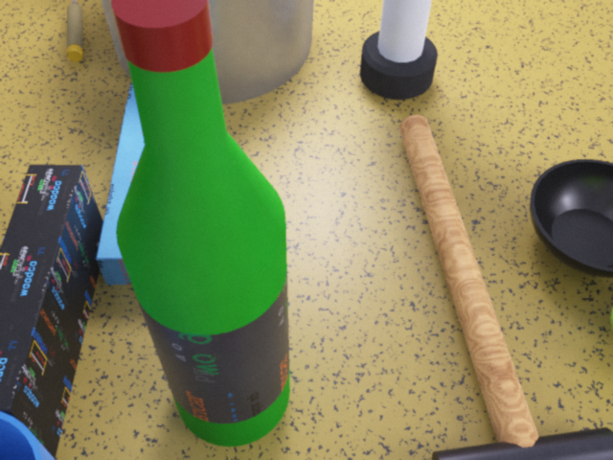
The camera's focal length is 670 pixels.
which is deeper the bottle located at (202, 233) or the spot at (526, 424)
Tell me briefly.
The spot at (526, 424), I'd say.
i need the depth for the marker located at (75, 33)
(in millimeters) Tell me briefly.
Somewhere near 656 millimeters.
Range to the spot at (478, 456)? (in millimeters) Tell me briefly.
About 401 millimeters.
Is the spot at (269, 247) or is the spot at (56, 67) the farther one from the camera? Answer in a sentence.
That would be the spot at (56, 67).
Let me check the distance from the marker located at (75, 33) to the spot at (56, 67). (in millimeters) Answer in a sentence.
I get 40 millimeters.
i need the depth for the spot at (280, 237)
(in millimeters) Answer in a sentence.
Its depth is about 296 millimeters.
